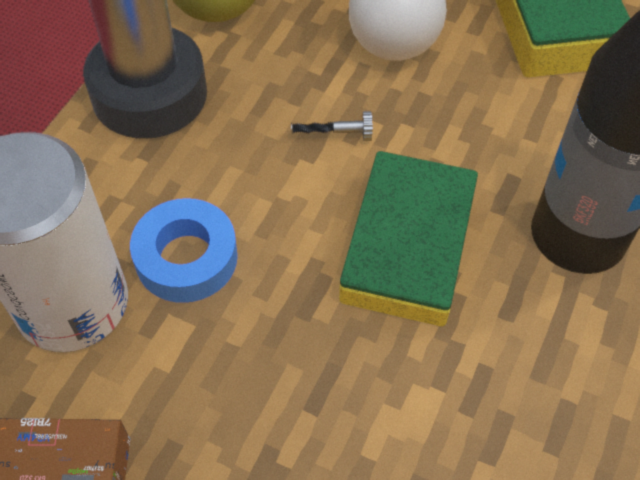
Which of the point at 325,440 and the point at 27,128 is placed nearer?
the point at 325,440

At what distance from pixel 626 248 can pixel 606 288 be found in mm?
26

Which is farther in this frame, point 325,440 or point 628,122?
point 325,440

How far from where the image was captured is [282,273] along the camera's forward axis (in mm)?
532

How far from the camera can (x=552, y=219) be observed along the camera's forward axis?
1.679ft

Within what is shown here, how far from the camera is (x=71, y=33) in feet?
5.325

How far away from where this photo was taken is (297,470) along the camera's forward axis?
1.531ft

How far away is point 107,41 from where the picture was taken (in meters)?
0.535

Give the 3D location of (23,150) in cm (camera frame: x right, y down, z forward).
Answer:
(-14.3, -4.3, 42.7)

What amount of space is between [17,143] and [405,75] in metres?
0.289

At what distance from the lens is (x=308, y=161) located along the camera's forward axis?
1.894 feet

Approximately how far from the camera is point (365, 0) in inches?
22.90

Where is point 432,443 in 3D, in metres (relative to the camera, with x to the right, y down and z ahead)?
(0.061, 0.110, 0.475)

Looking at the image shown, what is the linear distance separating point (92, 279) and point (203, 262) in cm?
7.5

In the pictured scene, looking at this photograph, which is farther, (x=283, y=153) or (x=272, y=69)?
(x=272, y=69)

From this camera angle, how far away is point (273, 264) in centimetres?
53.5

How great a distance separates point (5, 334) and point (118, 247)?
83mm
